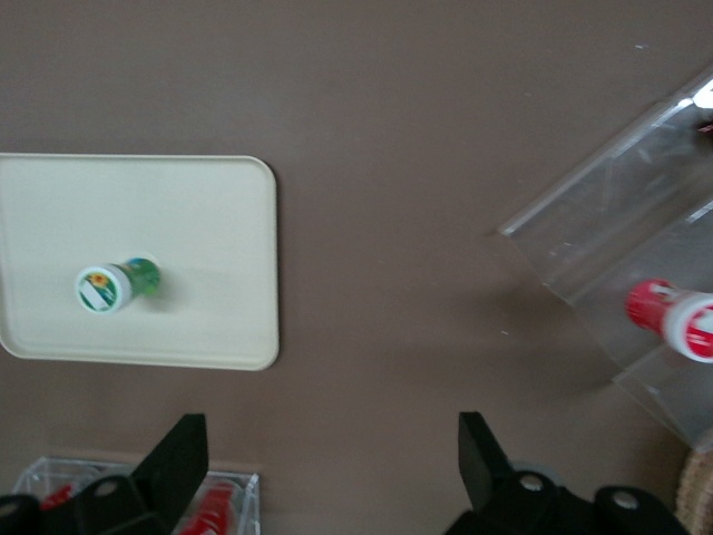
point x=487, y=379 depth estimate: 0.54m
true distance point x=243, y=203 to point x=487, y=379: 0.37m
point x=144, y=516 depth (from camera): 0.08m
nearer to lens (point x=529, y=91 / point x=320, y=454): Point x=529, y=91
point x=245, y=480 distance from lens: 0.59m
